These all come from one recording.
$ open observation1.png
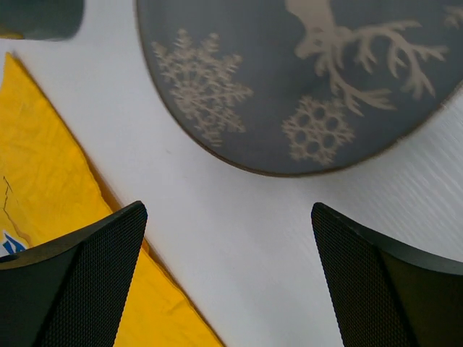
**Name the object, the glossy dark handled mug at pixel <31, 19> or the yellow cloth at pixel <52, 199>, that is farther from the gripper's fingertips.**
The yellow cloth.

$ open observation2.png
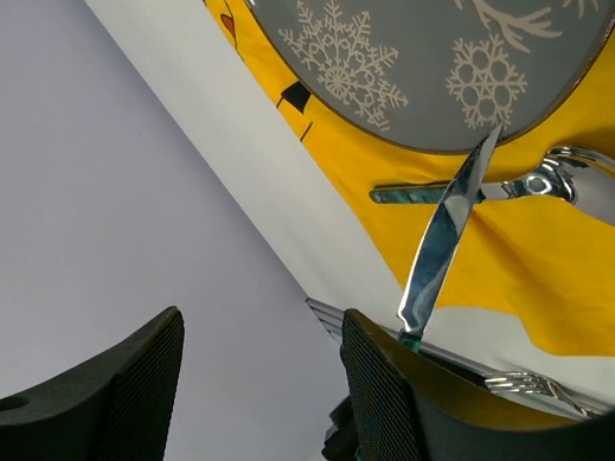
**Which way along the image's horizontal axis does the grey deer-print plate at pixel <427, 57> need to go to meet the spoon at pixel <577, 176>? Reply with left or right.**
Right.

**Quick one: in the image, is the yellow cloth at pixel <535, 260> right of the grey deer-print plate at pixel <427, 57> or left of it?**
Right.

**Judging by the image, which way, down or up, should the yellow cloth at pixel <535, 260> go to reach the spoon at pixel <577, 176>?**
Up.

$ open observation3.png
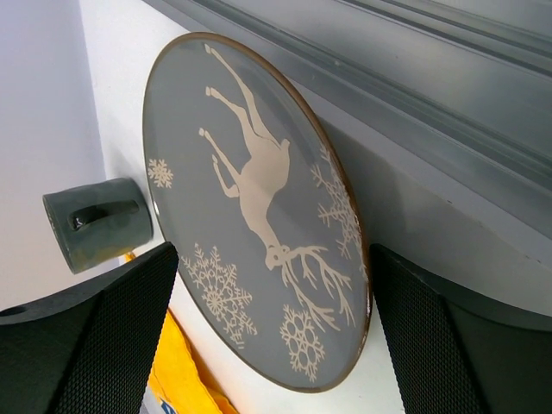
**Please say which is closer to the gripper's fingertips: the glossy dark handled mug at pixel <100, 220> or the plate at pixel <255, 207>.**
The plate.

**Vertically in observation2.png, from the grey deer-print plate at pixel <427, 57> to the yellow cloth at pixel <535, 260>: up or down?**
Down.

